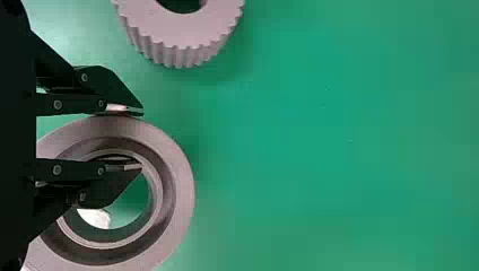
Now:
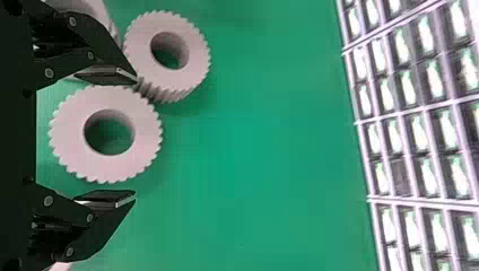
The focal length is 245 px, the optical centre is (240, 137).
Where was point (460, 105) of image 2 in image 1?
out of view
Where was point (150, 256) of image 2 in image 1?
[248, 154]
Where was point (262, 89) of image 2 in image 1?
out of view
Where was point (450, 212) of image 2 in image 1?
out of view
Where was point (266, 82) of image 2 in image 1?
out of view
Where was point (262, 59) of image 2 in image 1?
out of view
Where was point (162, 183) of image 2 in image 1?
[245, 69]
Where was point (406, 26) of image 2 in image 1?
out of view
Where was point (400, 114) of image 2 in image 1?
out of view
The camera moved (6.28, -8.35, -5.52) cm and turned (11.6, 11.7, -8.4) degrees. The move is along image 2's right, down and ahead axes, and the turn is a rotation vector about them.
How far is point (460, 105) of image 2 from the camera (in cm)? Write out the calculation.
Match in image 1: out of view, so can't triangulate
Estimated depth ≈ 37.9 cm
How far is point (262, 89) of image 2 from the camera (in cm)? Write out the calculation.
Match in image 1: out of view, so can't triangulate
Estimated depth ≈ 43.1 cm
